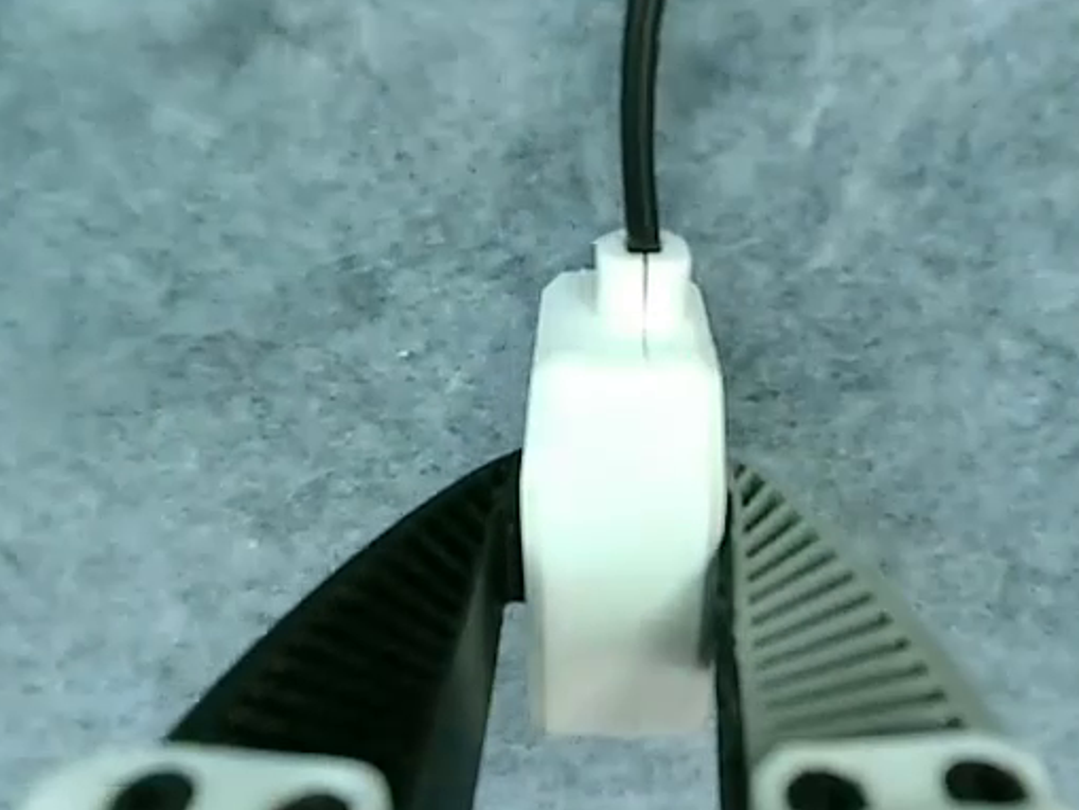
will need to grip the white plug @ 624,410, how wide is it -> approximately 2.2 cm
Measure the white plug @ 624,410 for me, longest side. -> approximately 6.0 cm
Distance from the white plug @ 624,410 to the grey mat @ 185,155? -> approximately 5.4 cm
